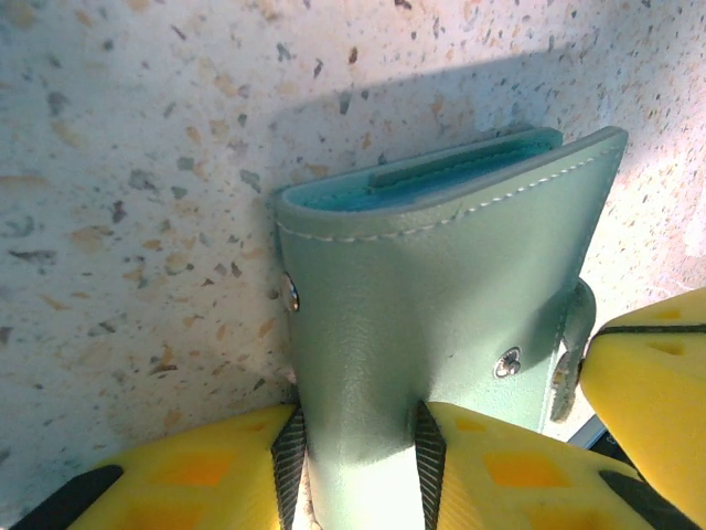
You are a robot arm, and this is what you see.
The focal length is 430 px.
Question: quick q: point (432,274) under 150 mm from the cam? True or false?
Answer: True

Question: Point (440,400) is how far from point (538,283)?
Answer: 33 mm

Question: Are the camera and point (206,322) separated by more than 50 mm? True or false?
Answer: True

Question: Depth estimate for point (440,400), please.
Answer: 92 mm

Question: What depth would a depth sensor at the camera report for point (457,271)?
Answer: 74 mm

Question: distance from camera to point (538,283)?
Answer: 93 mm

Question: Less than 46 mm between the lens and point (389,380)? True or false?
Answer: False

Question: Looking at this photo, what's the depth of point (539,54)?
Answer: 93 mm

